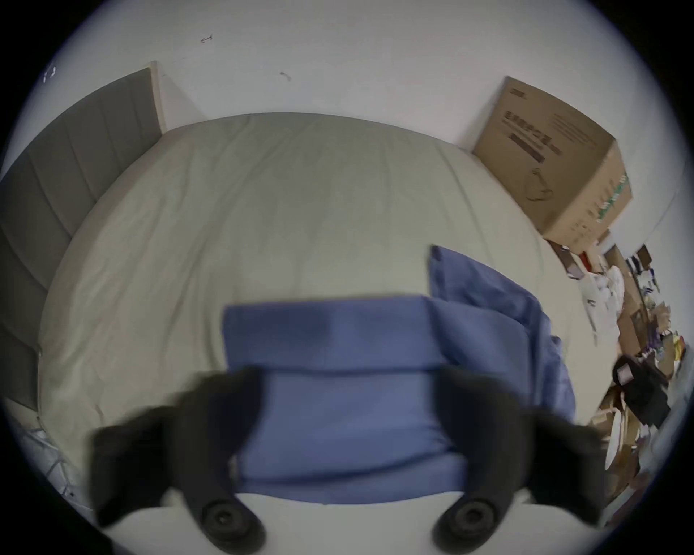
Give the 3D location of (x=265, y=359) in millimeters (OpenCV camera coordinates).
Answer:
(-81, 81, 184)

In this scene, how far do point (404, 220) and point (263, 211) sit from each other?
23.9 cm

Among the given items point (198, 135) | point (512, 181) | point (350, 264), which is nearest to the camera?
point (350, 264)

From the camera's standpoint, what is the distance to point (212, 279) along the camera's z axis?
0.741 ft

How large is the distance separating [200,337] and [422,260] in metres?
0.317

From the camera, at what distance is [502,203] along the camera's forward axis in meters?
0.519

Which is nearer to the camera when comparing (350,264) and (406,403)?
(406,403)

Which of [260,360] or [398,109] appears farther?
[398,109]

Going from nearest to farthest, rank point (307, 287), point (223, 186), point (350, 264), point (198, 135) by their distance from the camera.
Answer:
point (307, 287)
point (350, 264)
point (223, 186)
point (198, 135)

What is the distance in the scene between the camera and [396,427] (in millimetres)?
173

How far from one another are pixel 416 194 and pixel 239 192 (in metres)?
0.355

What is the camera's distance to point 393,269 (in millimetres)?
283

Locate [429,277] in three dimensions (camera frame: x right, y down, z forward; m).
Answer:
(0.121, -0.001, 0.286)

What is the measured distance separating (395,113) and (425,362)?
0.934m

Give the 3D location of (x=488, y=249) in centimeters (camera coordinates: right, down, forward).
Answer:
(29.2, -6.1, 35.9)

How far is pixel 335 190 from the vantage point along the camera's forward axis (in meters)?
0.357

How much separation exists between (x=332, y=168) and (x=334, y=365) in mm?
383

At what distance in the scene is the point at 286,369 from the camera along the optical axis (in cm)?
18.4

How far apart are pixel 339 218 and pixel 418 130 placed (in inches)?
31.25

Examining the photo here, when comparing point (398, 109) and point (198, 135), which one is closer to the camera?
point (198, 135)

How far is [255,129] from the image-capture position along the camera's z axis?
492mm

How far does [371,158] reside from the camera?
46.3 centimetres

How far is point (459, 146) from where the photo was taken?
31.08 inches
